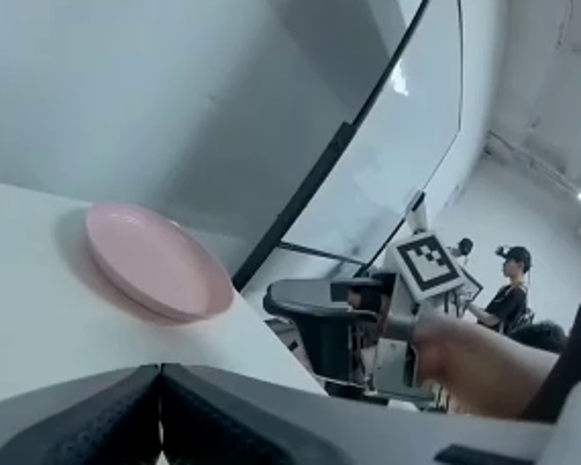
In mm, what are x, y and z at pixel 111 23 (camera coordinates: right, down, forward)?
(-303, -406, 439)

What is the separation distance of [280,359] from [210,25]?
2.301 feet

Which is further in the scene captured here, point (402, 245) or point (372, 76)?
point (372, 76)

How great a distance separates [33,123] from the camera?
423mm

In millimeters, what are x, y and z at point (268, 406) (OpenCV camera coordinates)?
(-3, 47, 80)

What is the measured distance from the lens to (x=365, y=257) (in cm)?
170.8

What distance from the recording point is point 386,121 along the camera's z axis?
0.861m

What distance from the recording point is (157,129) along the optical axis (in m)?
0.671

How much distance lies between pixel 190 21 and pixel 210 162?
1.318 feet

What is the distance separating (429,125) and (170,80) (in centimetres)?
101.2

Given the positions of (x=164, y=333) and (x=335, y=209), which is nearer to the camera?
(x=164, y=333)

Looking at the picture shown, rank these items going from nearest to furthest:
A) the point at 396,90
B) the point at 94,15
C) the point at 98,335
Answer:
the point at 98,335
the point at 94,15
the point at 396,90

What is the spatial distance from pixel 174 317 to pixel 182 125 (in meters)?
0.542

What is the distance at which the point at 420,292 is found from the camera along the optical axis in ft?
1.003

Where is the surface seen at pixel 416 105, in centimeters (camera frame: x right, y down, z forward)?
(41.9, -38.6, 99.1)

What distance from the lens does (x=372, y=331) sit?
1.039 ft

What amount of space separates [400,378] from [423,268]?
104mm

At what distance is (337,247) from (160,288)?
88.5 cm

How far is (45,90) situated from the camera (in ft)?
1.342

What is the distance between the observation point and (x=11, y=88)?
35.2 cm

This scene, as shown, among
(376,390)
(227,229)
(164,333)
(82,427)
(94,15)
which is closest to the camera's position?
(82,427)

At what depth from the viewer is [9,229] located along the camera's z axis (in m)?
0.252

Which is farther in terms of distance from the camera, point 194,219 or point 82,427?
point 194,219
